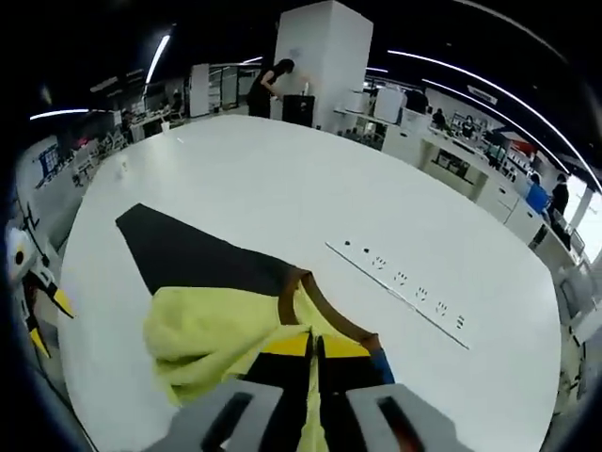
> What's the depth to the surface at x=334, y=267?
29.2 cm
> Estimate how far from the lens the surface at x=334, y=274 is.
28.3 cm
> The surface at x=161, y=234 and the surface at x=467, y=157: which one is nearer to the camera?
The surface at x=161, y=234
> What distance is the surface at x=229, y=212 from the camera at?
36.2 cm
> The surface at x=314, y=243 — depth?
32.4 cm
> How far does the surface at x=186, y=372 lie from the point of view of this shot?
14.0 cm
